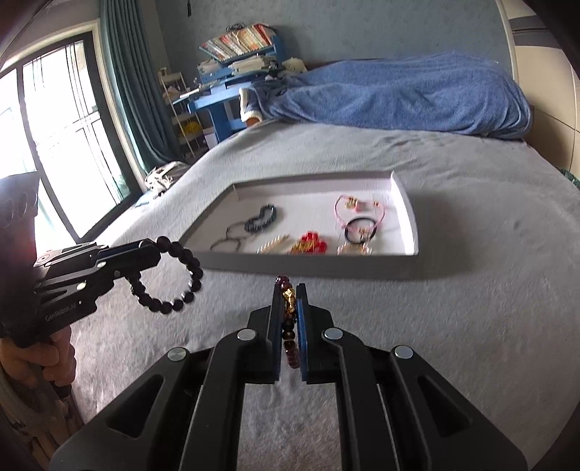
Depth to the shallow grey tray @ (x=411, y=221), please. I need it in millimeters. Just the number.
224
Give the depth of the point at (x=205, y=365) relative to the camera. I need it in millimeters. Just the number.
68
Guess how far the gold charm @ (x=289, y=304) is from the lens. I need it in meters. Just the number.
0.113
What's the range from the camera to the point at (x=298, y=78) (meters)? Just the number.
1.080
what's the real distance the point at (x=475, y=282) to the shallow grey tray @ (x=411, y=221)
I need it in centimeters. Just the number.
10.4
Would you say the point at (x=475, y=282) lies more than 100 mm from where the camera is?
Yep
